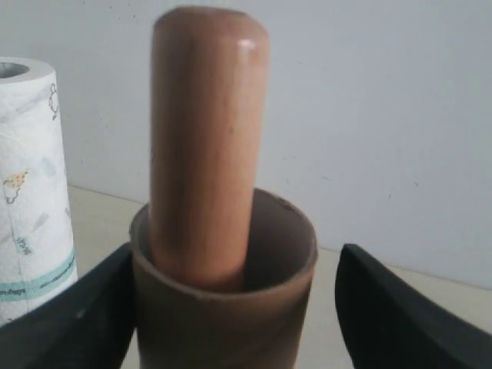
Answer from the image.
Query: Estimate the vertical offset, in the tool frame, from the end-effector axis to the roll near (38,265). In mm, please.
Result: You'd move 116 mm down.
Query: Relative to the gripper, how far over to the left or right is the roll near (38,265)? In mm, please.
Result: My estimate is 169 mm to the left.
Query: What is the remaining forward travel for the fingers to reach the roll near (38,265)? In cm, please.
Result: Roughly 17.1 cm ahead of the tips.
